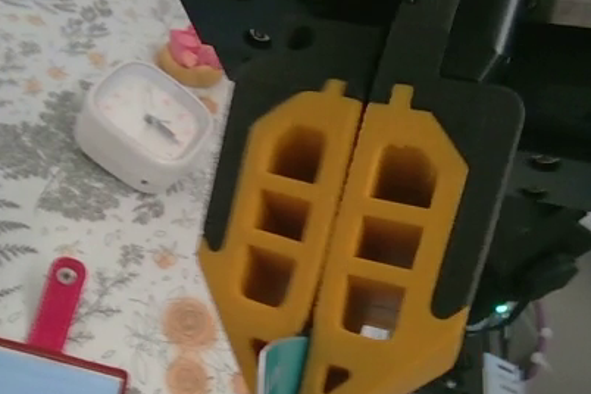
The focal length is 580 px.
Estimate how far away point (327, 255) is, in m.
0.106
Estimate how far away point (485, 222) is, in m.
0.095
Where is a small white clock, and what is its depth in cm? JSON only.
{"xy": [141, 125], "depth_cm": 43.2}
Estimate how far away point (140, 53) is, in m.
0.540
